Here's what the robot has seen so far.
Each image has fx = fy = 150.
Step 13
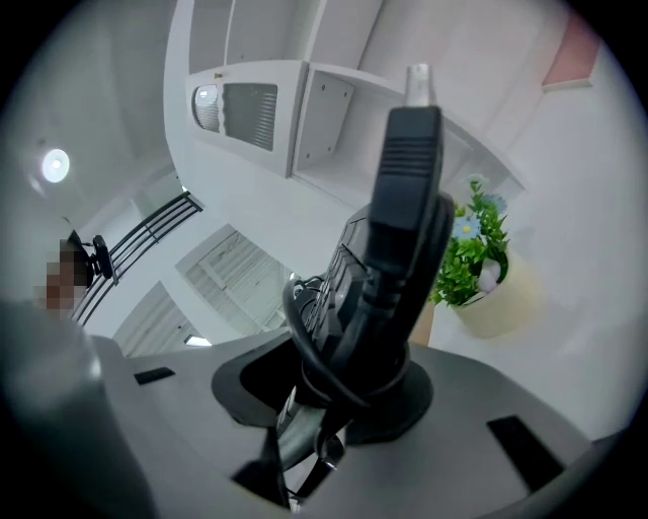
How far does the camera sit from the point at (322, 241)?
510 millimetres
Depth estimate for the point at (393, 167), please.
40 millimetres
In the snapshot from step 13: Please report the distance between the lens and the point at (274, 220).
556 millimetres
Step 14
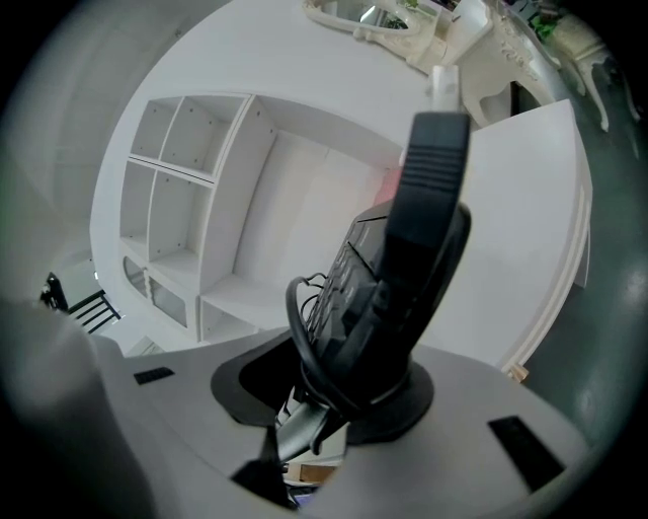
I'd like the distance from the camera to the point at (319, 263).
514 millimetres
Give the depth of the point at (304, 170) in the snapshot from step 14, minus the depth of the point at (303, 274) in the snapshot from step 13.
-131 millimetres
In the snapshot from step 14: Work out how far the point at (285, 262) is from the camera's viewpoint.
519 millimetres
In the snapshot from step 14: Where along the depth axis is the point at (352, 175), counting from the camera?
449 millimetres
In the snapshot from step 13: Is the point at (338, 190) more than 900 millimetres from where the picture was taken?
No
